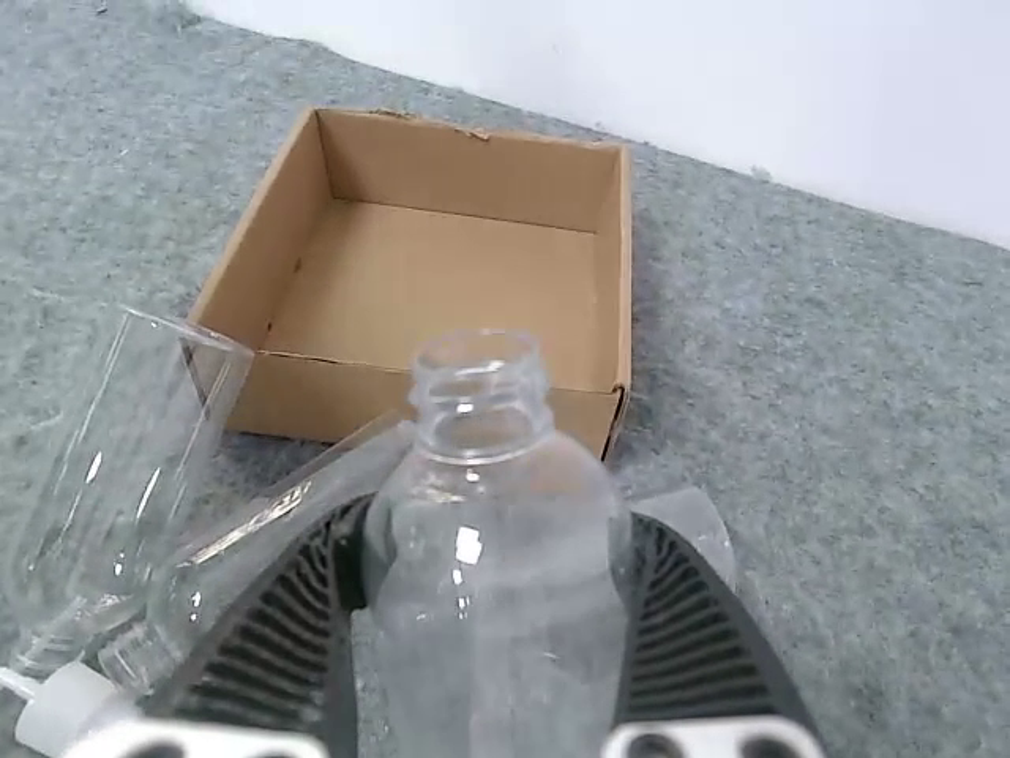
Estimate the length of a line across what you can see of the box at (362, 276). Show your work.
Actual size ≈ 15.5 cm
Opposite edges: (216, 268), (630, 291)
Apparent size = √((630 - 216)² + (291 - 268)²) = 415 px
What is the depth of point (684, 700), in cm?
8.3
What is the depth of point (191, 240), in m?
0.35
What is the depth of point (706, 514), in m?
0.27
